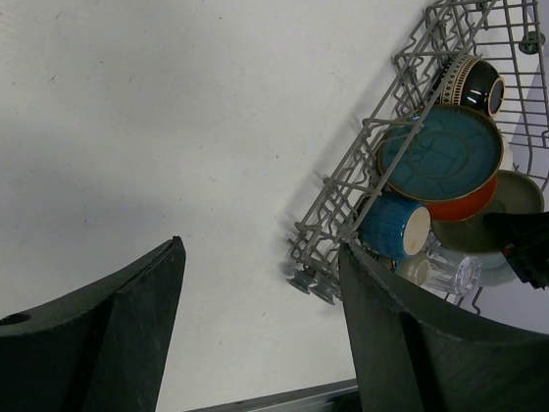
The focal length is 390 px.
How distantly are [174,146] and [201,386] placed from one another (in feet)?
0.838

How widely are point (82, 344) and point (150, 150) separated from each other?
248 millimetres

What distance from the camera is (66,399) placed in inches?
2.72

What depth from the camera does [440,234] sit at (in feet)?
1.810

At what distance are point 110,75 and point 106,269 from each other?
0.487 feet

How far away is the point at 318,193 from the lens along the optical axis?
443 millimetres

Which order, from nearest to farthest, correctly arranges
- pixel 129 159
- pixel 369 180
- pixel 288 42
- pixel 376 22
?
pixel 129 159, pixel 288 42, pixel 376 22, pixel 369 180

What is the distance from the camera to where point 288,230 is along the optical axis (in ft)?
1.403

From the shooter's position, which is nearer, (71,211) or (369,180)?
(71,211)

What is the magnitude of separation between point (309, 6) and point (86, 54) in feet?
0.701

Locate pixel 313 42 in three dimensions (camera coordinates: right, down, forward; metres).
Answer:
(0.039, -0.163, 0.380)

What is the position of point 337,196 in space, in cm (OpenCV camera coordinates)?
(7.6, -1.1, 46.0)

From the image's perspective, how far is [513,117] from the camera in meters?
0.738

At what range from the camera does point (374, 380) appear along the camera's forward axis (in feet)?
0.329

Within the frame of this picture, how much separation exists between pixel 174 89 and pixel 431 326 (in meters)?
0.281

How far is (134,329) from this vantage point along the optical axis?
0.100m

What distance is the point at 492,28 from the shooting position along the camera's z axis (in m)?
0.594

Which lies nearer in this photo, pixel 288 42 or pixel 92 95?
pixel 92 95

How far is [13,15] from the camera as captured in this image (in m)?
0.227

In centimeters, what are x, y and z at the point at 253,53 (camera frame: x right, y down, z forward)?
(-1.9, -13.6, 34.0)

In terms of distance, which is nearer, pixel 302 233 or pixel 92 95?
pixel 92 95

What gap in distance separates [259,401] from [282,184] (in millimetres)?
273

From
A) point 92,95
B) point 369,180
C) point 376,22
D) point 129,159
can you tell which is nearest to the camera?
point 92,95
